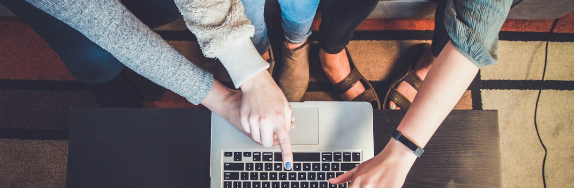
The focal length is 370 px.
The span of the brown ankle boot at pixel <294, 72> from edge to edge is 0.075 m.
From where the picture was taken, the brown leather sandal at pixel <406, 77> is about 1.001 m away.
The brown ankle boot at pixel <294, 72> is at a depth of 0.968 m.
